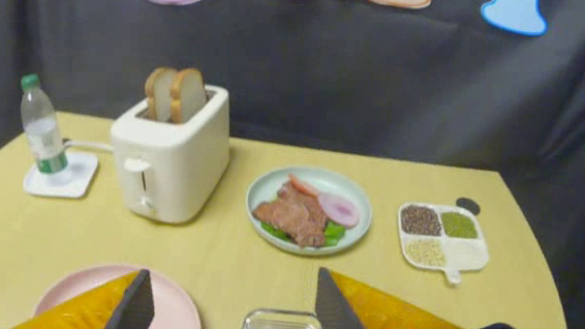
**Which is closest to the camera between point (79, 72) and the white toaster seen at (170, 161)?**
white toaster seen at (170, 161)

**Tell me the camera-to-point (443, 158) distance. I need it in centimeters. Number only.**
78.4

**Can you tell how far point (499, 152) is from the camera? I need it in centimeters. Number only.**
74.7

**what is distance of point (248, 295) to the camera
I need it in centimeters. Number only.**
40.7

